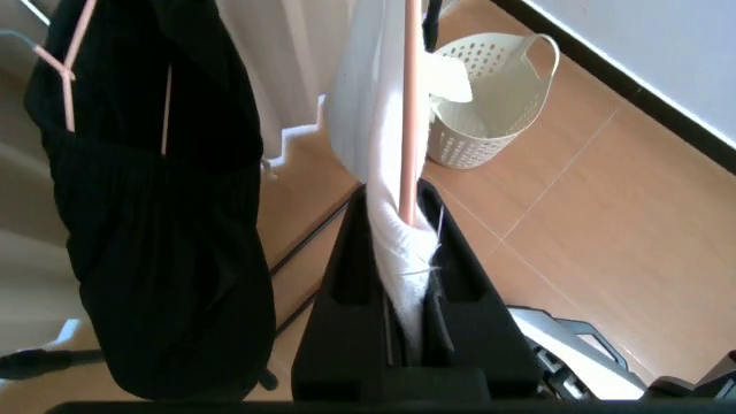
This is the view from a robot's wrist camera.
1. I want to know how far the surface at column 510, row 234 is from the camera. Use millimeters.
Approximately 1347mm.
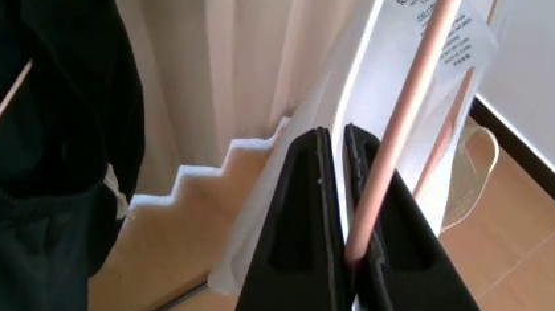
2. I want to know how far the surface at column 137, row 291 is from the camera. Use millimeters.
Approximately 1263mm.
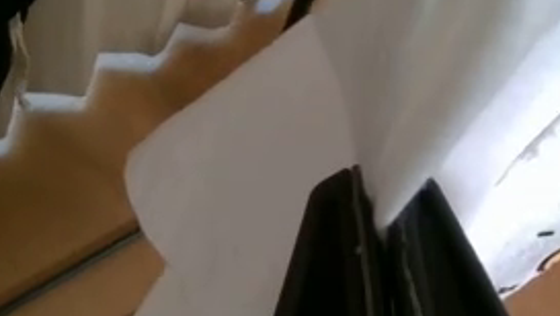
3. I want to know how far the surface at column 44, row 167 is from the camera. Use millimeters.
Approximately 1416mm.
